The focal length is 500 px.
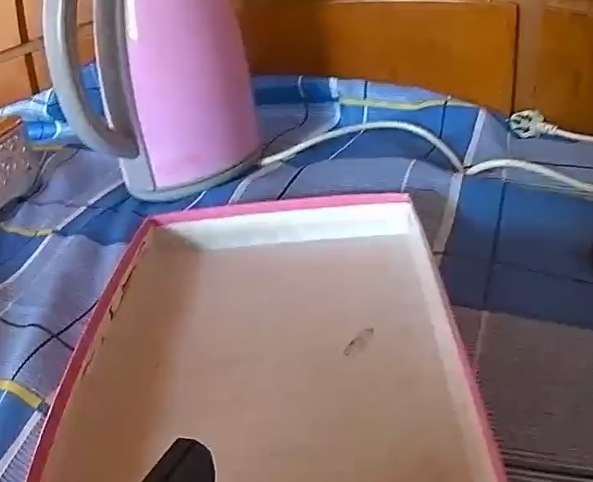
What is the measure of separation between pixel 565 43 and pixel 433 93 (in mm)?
155

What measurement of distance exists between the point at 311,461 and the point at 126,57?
1.084 ft

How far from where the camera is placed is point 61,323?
0.304 meters

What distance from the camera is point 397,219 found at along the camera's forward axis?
0.322 m

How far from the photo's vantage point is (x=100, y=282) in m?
0.344

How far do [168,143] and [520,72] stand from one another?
366 mm

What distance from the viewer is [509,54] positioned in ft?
1.552

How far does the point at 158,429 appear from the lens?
221mm

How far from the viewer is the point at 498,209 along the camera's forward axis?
0.347m

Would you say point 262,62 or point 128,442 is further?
point 262,62

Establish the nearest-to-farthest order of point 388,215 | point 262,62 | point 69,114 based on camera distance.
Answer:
point 388,215, point 69,114, point 262,62

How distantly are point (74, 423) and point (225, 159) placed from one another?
0.275 metres

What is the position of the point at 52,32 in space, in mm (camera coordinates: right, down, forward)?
(-188, -153, 318)

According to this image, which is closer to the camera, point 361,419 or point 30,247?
point 361,419

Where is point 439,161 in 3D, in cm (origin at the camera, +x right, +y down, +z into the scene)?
(12.8, -7.4, 44.4)

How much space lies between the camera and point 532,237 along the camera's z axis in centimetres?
32.6

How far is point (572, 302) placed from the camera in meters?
0.265

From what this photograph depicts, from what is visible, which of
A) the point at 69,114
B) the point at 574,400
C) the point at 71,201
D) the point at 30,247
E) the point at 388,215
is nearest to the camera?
the point at 574,400

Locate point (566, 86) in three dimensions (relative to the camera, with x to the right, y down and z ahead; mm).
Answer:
(277, -174, 464)

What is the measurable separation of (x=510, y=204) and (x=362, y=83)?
25.6cm

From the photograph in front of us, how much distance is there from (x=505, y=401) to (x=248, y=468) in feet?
0.398

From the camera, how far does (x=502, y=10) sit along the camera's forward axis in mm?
454

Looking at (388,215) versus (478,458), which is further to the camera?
(388,215)
